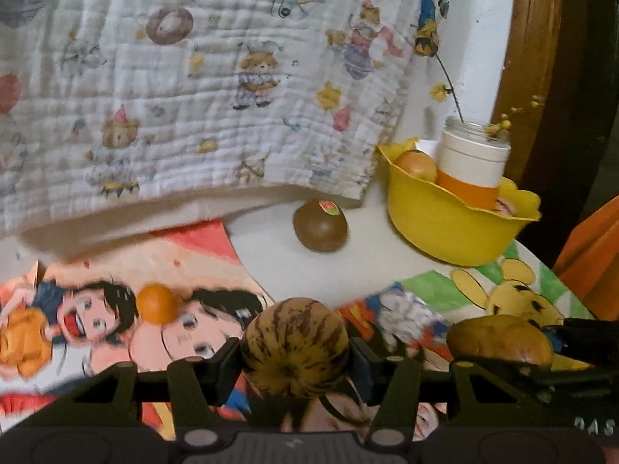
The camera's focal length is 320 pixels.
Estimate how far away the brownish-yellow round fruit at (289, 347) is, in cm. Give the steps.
Actual size ≈ 4.7 cm
Edge pixels: (241, 347), (348, 347)
Size in the image = 348 − 241 = 107 px
Depth = focal length × actual size ÷ size in the image = 320 × 4.7 ÷ 107 = 14.1 cm
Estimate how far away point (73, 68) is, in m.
0.147
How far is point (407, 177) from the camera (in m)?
0.301
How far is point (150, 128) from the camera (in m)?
0.214
